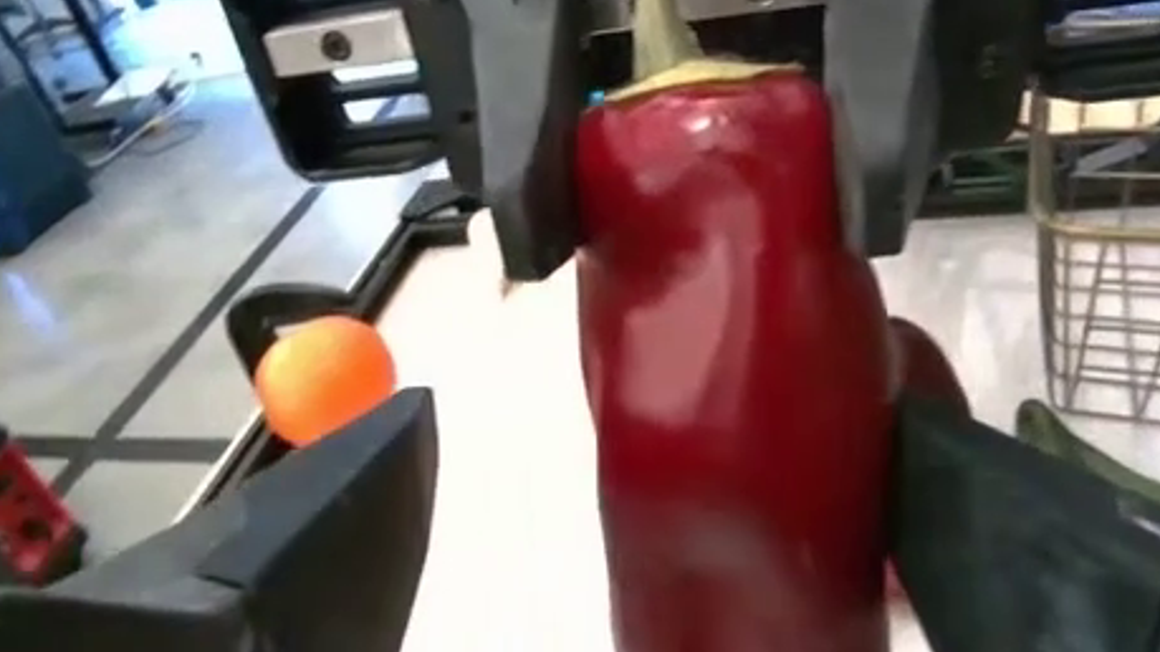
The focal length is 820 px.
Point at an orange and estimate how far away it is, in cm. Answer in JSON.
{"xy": [324, 375], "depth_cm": 44.4}
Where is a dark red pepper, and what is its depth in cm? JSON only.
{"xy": [741, 365], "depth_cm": 8.9}
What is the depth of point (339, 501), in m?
0.074
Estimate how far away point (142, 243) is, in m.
2.736
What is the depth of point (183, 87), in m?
3.869
